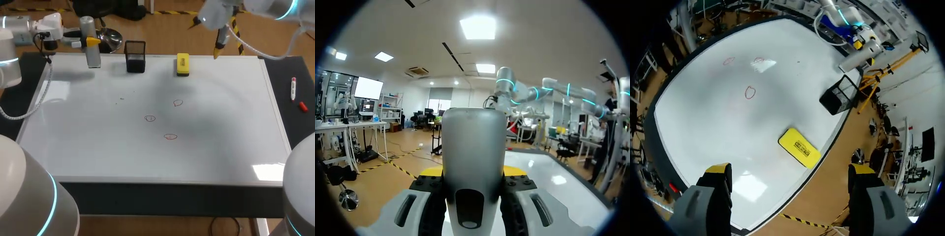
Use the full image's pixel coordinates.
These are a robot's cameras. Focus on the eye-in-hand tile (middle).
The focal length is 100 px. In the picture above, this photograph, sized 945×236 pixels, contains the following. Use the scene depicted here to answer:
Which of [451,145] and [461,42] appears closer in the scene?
[451,145]

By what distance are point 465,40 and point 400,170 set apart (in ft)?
9.297

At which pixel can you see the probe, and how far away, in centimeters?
(473,157), 6.9 centimeters

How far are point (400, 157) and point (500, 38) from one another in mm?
3220

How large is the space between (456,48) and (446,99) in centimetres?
338.7

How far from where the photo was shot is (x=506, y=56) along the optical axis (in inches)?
88.86

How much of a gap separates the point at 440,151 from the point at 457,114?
2.623 m

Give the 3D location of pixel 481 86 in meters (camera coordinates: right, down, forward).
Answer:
(0.303, -1.720, 4.945)

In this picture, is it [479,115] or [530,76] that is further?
[530,76]

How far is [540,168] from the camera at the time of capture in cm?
43.8

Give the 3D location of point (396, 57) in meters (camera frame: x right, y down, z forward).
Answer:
(-2.426, -1.992, 2.055)

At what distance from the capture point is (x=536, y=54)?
5.942ft

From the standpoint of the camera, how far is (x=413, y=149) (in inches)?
88.65

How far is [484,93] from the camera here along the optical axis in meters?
4.942

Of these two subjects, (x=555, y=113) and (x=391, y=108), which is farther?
(x=555, y=113)

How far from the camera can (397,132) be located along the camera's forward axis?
3397 mm

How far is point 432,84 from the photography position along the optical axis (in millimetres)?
4919

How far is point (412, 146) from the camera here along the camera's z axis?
8.048 feet
